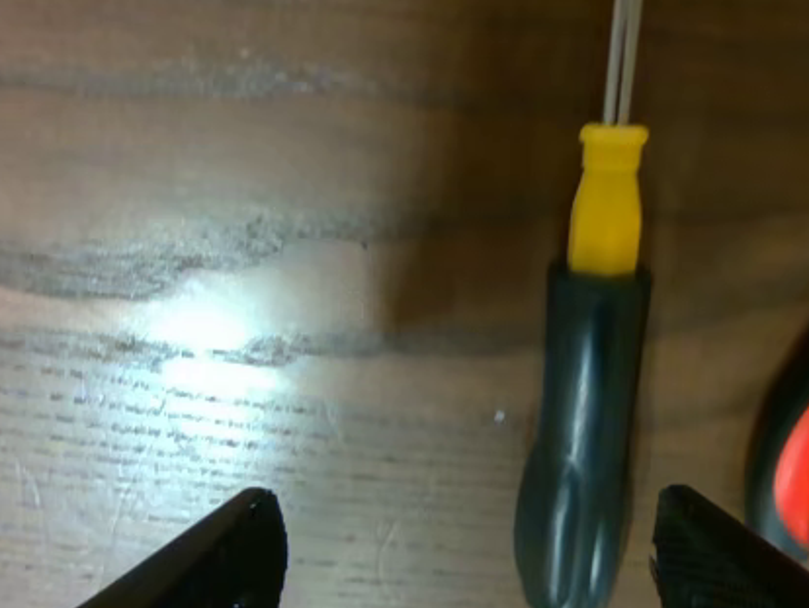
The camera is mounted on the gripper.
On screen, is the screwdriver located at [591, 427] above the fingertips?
Yes.
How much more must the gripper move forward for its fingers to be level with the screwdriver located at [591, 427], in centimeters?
2.3 cm.
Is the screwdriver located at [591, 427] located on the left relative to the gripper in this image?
No.
